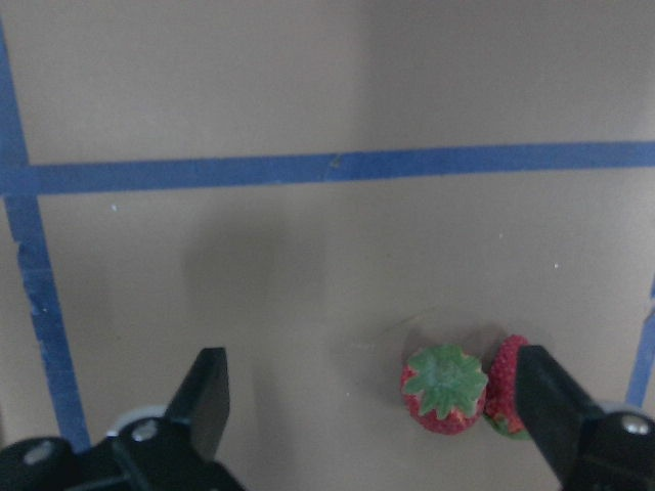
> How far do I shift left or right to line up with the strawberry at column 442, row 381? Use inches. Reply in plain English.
The lateral offset of the strawberry at column 442, row 381 from the gripper fingertips is 1.0 in to the right.
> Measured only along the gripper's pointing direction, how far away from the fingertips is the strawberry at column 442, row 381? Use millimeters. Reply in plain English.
Along the gripper's pointing direction, the strawberry at column 442, row 381 lies ahead of the fingertips by 7 mm.
